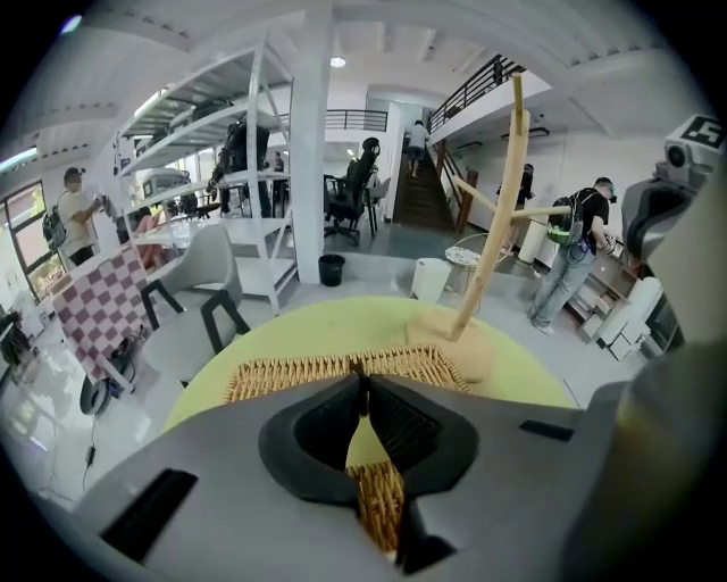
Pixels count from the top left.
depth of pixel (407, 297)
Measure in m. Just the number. 1.62
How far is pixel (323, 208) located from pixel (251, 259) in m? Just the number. 0.98
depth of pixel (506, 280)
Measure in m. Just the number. 1.70
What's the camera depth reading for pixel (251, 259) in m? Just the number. 1.69
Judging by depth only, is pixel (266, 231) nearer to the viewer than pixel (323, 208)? Yes
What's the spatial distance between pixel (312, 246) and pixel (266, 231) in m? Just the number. 0.43
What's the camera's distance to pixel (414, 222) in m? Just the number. 3.09
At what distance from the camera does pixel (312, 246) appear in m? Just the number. 1.49
